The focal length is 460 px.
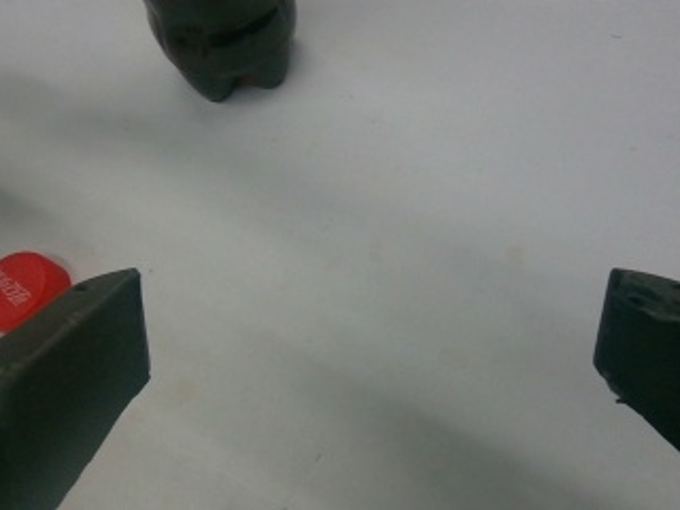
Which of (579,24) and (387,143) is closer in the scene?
(387,143)

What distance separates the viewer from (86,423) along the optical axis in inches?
2.70

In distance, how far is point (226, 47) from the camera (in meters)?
0.176

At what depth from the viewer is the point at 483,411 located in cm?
13.9

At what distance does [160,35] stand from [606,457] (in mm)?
208

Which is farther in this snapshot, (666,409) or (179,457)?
(179,457)

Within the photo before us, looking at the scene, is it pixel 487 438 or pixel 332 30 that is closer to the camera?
pixel 487 438

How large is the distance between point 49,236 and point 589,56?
0.241 m

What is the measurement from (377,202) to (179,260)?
7.8 centimetres

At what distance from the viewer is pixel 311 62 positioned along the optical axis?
0.709 ft

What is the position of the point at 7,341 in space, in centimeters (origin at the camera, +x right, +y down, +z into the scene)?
(-4.6, 1.2, 6.2)

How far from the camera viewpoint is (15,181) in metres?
0.200

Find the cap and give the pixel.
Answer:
[20,287]

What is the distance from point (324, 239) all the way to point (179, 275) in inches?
2.18

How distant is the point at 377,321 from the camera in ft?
0.508

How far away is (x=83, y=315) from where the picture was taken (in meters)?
0.069

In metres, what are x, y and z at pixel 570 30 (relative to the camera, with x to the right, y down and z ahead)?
(0.105, -0.102, 0.211)

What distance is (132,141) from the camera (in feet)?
0.671
